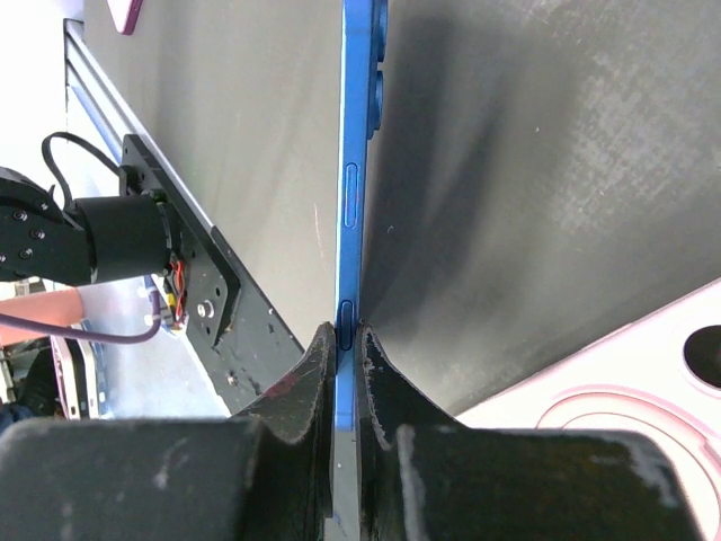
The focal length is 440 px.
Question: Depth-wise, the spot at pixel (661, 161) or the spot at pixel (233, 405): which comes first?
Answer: The spot at pixel (661, 161).

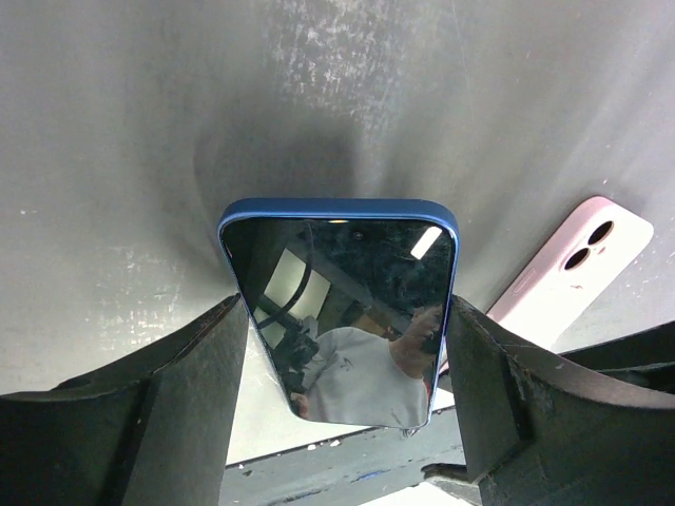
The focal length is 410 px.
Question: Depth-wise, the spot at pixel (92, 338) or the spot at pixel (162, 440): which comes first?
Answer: The spot at pixel (162, 440).

